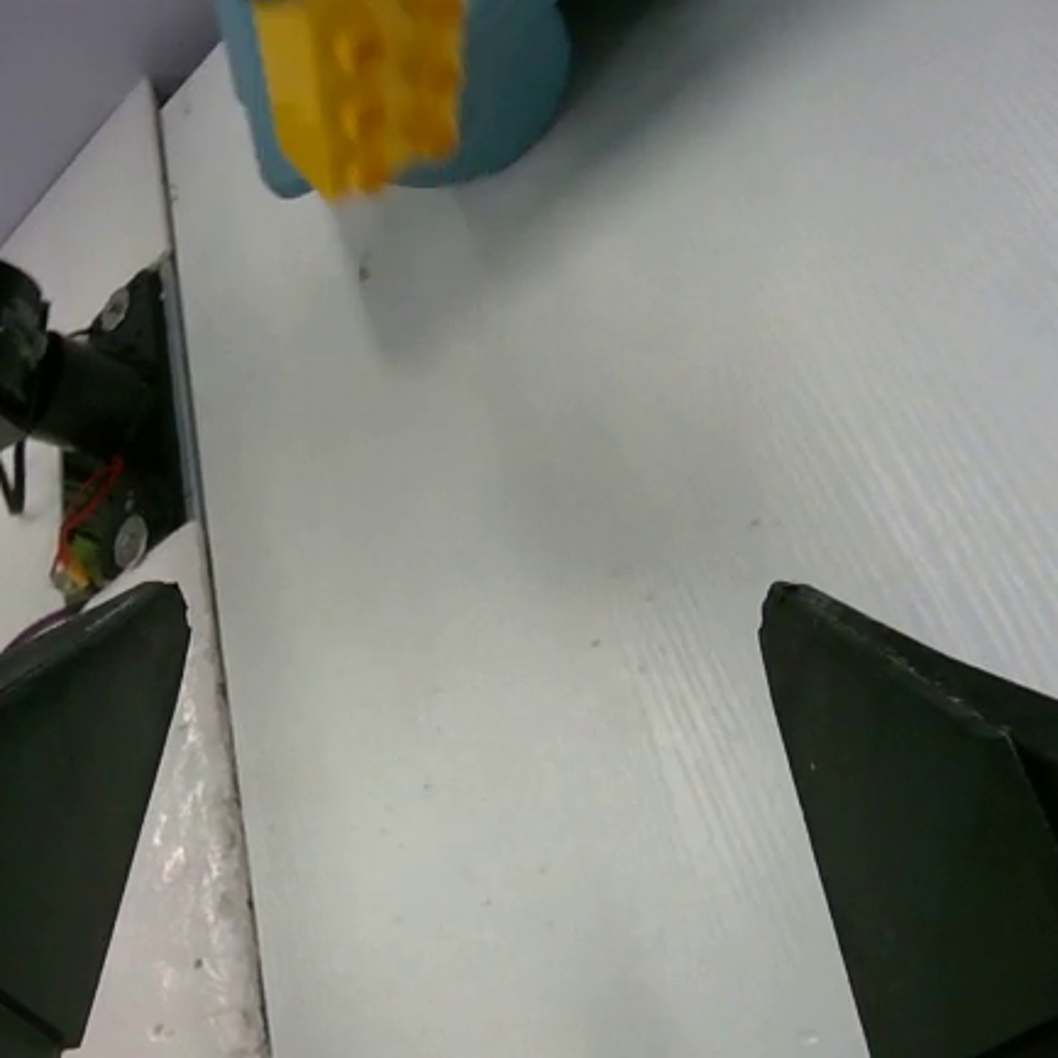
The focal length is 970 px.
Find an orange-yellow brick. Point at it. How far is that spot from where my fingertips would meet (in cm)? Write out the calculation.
Where the fingertips would meet: at (468, 602), depth ≈ 14.9 cm
Orange-yellow brick: at (365, 42), depth ≈ 15.1 cm
Forward = object depth - fingertip depth = 15.1 - 14.9 = 0.2 cm
Right of the fingertips ≈ -1.6 cm
Down from the fingertips ≈ -8.8 cm
Distance = sqrt(forward^2 + right^2 + down^2) = sqrt(0.2^2 + (-1.6)^2 + (-8.8)^2) = 8.9 cm
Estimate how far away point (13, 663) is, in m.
0.108
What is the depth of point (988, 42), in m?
0.302
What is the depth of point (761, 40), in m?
0.360
